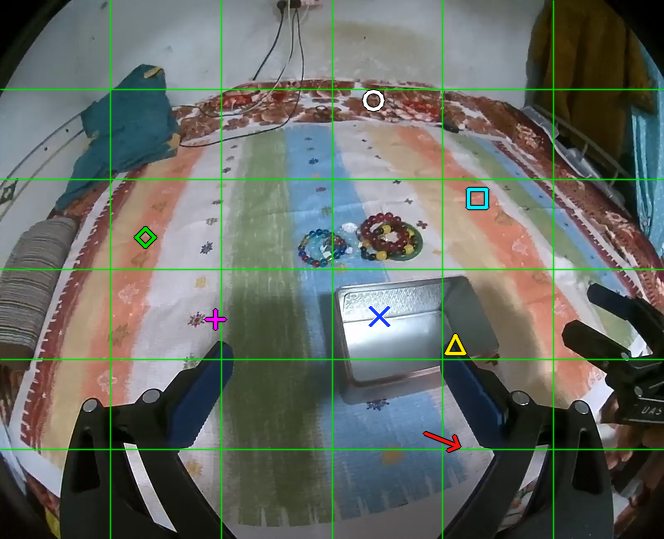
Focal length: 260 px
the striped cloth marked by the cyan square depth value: 442 mm
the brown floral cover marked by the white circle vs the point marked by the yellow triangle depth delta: 647 mm
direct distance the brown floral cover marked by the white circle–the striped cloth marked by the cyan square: 577 mm
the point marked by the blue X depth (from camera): 272 mm
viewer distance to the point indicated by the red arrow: 180 mm
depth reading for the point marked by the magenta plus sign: 266 mm
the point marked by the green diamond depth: 346 mm
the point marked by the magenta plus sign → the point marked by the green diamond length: 235 mm
